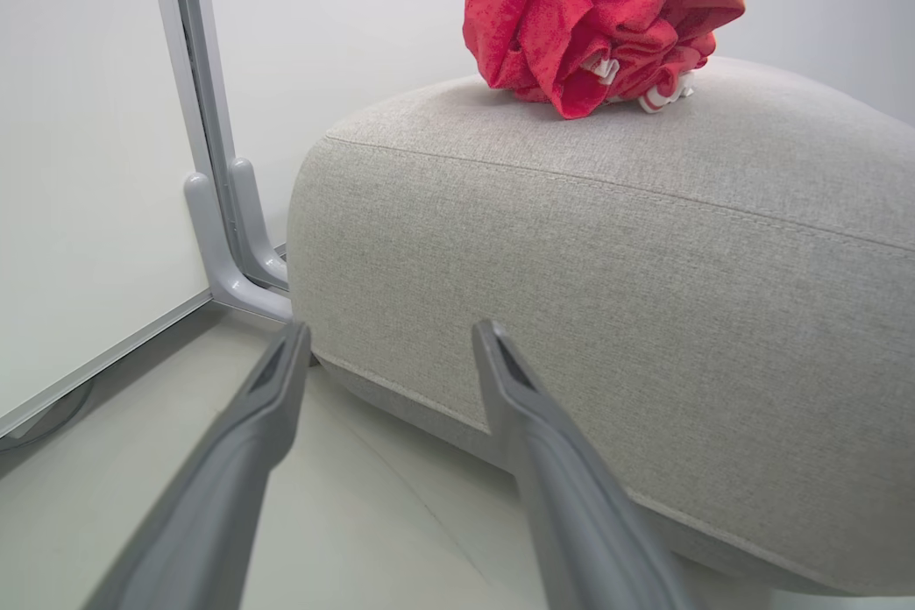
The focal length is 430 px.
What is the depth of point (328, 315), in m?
0.42
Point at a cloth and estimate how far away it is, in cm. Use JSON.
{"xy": [580, 53], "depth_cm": 28.1}
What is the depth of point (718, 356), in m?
0.24
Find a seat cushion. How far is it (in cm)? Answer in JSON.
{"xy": [705, 248], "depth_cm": 23.6}
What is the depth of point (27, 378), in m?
0.43
